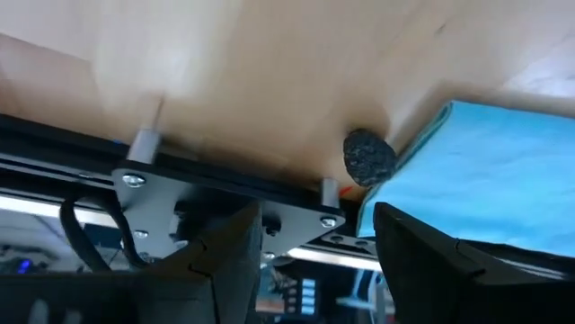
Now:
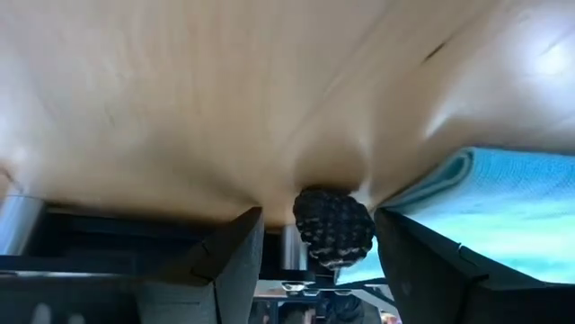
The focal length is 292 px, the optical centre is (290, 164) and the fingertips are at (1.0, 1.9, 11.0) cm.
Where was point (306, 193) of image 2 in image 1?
[352, 134]
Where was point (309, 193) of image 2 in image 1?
[355, 135]
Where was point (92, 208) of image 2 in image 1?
[189, 147]
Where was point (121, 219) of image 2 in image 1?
[203, 162]
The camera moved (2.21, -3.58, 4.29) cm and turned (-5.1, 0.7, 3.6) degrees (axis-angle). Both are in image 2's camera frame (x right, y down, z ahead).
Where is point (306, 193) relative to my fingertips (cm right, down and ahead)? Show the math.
Match in image 1: (352, 134)
Lens distortion: small
Corrected for the turn = (352, 134) rotated by (5.1, -0.7, -3.6) degrees = (346, 104)
Parallax in y = 104 - 193 = -89 px
Pixels from centre = 104 - 164 = -60 px
Depth = (focal length * move down - pixels from centre * move ahead) / parallax = (292 * (-3.58) - (-60) * 4.29) / (-89) = (-1045.36 - (-257.4)) / (-89) = -787.96 / (-89) = 8.9 cm
Right of the camera = (x - centre x) * depth / focal length = (306 - 290) * 8.9 / 292 = 0.5 cm
Down from the camera = (y - centre y) * depth / focal length = (193 - 164) * 8.9 / 292 = 0.9 cm
Offset = (right, down, depth) - fingertips = (0.5, 0.9, 8.9) - (1.0, 1.9, 11.0) = (-0.5, -1.0, -2.1) cm
Is that point where the fingertips would close? maybe
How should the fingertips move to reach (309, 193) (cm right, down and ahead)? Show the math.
Match in image 1: (355, 135)
Lens distortion: small
Corrected for the turn = (355, 135) rotated by (5.1, -0.7, -3.6) degrees = (349, 105)
Parallax in y = 105 - 193 = -88 px
Pixels from centre = 105 - 164 = -59 px
Depth = (focal length * move down - pixels from centre * move ahead) / parallax = (292 * (-3.58) - (-59) * 4.29) / (-88) = (-1045.36 - (-253.11)) / (-88) = -792.25 / (-88) = 9.0 cm
Right of the camera = (x - centre x) * depth / focal length = (309 - 290) * 9.0 / 292 = 0.6 cm
Down from the camera = (y - centre y) * depth / focal length = (193 - 164) * 9.0 / 292 = 0.9 cm
Offset = (right, down, depth) - fingertips = (0.6, 0.9, 9.0) - (1.0, 1.9, 11.0) = (-0.4, -1.0, -2.0) cm
Is that point where the fingertips would close? maybe
